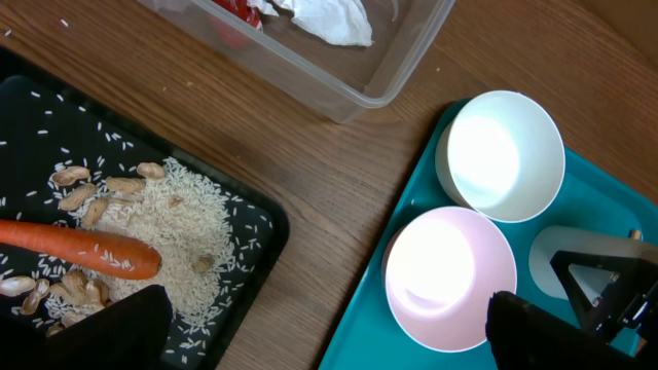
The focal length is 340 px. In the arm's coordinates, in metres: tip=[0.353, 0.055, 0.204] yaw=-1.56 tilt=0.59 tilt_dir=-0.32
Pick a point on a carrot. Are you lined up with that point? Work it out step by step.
Carrot: at (65, 243)
Going straight down, the gripper lands at: (279, 245)
Gap right in the picture ≈ -0.162 m
Gap up in the picture ≈ 0.002 m
Picture right, in the arm's axes = (cos(yaw), sin(yaw)) = (cos(-1.56), sin(-1.56)) = (0.011, -1.000)
Picture up, in the arm's axes = (-sin(yaw), cos(yaw)) = (1.000, 0.011)
Move = gap right × picture right + gap up × picture up = -0.162 × (0.011, -1.000) + 0.002 × (1.000, 0.011) = (0.000, 0.162) m
Goal = tip + move = (0.353, 0.055) + (0.000, 0.162) = (0.353, 0.217) m
Length of the move = √(0.000² + 0.162²) = 0.162 m
Lined up (within 0.02 m)? 0.162 ≥ 0.02, so no
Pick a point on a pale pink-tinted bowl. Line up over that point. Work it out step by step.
Pale pink-tinted bowl: at (444, 324)
Going straight down, the gripper lands at: (279, 245)
Gap right in the picture ≈ 0.153 m
Gap up in the picture ≈ -0.073 m
Picture right, in the arm's axes = (cos(yaw), sin(yaw)) = (cos(-1.56), sin(-1.56)) = (0.011, -1.000)
Picture up, in the arm's axes = (-sin(yaw), cos(yaw)) = (1.000, 0.011)
Move = gap right × picture right + gap up × picture up = 0.153 × (0.011, -1.000) + (-0.073) × (1.000, 0.011) = (-0.071, -0.154) m
Goal = tip + move = (0.353, 0.055) + (-0.071, -0.154) = (0.282, -0.099) m
Length of the move = √((-0.071)² + (-0.154)²) = 0.170 m
Lined up to begin with (within 0.02 m)? 0.170 ≥ 0.02, so no
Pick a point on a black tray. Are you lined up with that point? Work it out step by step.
Black tray: at (31, 153)
Going straight down, the gripper lands at: (279, 245)
Gap right in the picture ≈ -0.199 m
Gap up in the picture ≈ 0.072 m
Picture right, in the arm's axes = (cos(yaw), sin(yaw)) = (cos(-1.56), sin(-1.56)) = (0.011, -1.000)
Picture up, in the arm's axes = (-sin(yaw), cos(yaw)) = (1.000, 0.011)
Move = gap right × picture right + gap up × picture up = -0.199 × (0.011, -1.000) + 0.072 × (1.000, 0.011) = (0.070, 0.200) m
Goal = tip + move = (0.353, 0.055) + (0.070, 0.200) = (0.423, 0.255) m
Length of the move = √(0.070² + 0.200²) = 0.212 m
Lined up (within 0.02 m)? 0.212 ≥ 0.02, so no
